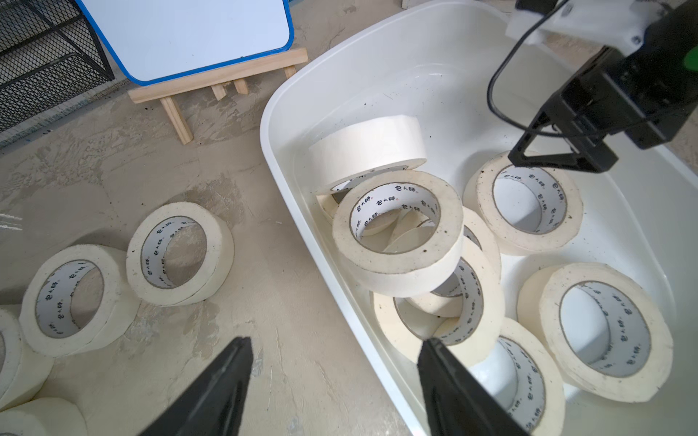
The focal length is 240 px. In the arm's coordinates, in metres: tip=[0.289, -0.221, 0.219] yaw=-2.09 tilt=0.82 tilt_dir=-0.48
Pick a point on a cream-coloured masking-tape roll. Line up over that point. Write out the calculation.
Cream-coloured masking-tape roll: pixel (153, 286)
Spot straight below the gripper: (345, 327)
Error right in the picture ≈ -0.215 m
Error up in the picture ≈ 0.035 m
Picture right, in the arm's axes = (cos(yaw), sin(yaw)) = (cos(-2.09), sin(-2.09)) = (-0.496, -0.868)
Picture up, in the arm's axes = (-sin(yaw), cos(yaw)) = (0.868, -0.496)
Move = error right × picture right + error up × picture up = -0.215 × (-0.496, -0.868) + 0.035 × (0.868, -0.496) = (0.137, 0.169) m
Goal = tip + move = (0.289, -0.221) + (0.137, 0.169) = (0.426, -0.052) m
Length of the move = √(0.137² + 0.169²) = 0.218 m
Lined up before moving (within 0.02 m)? 0.218 ≥ 0.02, so no
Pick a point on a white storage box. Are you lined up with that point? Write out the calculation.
White storage box: pixel (418, 65)
Spot straight below the gripper: (345, 327)
Error right in the picture ≈ 0.104 m
Error up in the picture ≈ 0.301 m
Picture right, in the arm's axes = (cos(yaw), sin(yaw)) = (cos(-2.09), sin(-2.09)) = (-0.496, -0.868)
Picture up, in the arm's axes = (-sin(yaw), cos(yaw)) = (0.868, -0.496)
Move = error right × picture right + error up × picture up = 0.104 × (-0.496, -0.868) + 0.301 × (0.868, -0.496) = (0.210, -0.240) m
Goal = tip + move = (0.289, -0.221) + (0.210, -0.240) = (0.499, -0.461) m
Length of the move = √(0.210² + (-0.240)²) = 0.319 m
Lined up (within 0.02 m)? 0.319 ≥ 0.02, so no
